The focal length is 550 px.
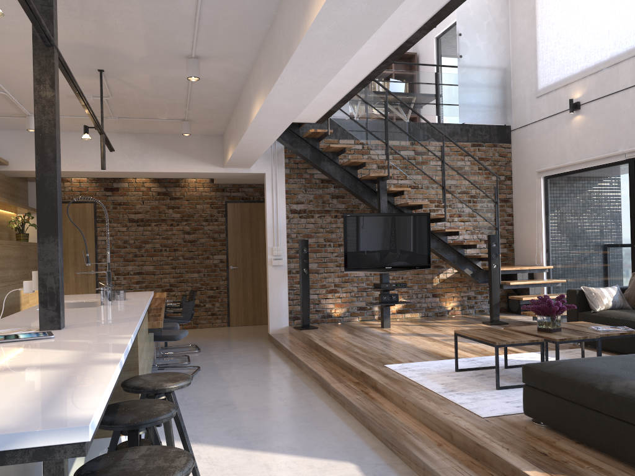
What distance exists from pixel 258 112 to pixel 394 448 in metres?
2.81

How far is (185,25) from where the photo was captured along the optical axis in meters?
3.86

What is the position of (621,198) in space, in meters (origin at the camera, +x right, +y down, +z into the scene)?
(3.70, -0.59, 6.71)

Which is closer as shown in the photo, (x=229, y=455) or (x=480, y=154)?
(x=229, y=455)

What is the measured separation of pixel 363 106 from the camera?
706 cm

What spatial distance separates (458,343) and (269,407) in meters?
2.51

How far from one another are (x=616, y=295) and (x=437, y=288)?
119 inches

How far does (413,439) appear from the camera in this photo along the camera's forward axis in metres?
3.35

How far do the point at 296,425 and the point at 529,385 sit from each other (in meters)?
1.65

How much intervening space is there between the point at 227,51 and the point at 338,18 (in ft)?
6.14

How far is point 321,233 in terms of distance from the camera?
7.90 metres

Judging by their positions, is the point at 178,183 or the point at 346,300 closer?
the point at 346,300

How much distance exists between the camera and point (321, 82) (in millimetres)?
3794

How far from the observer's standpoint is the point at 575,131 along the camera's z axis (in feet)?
24.0

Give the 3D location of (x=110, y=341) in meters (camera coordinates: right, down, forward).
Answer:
(-0.87, 0.40, 2.31)

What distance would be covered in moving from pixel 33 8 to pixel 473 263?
6.73 metres

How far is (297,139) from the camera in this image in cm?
735

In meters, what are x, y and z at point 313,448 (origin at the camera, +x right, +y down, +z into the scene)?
(-0.03, 1.29, 3.52)

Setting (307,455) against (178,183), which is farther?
(178,183)

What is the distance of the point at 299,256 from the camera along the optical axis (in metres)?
7.47

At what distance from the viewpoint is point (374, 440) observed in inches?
143

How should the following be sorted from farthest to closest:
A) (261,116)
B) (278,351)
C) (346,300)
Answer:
(346,300)
(278,351)
(261,116)

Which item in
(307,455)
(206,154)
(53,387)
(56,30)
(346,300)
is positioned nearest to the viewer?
(53,387)
